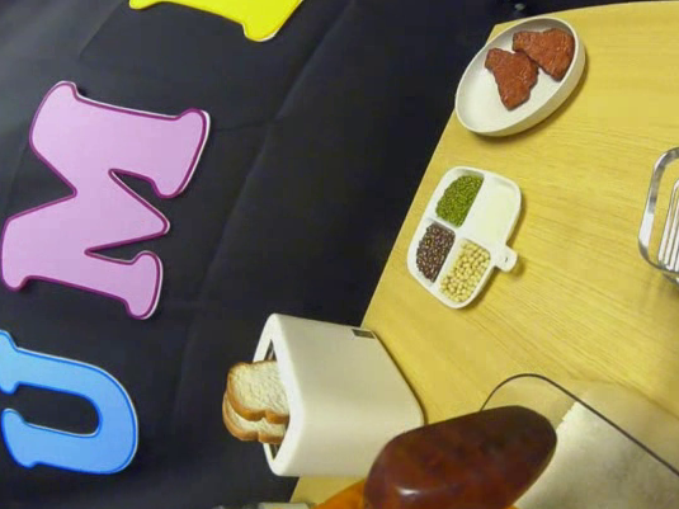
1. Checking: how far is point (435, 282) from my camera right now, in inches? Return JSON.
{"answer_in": 18.6}
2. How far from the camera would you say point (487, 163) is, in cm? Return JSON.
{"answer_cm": 46.1}
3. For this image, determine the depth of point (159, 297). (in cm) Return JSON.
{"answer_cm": 61.6}
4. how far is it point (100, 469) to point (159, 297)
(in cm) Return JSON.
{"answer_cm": 42.1}
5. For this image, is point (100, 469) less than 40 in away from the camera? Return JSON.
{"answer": true}
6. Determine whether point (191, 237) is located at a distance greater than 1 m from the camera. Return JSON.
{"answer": false}
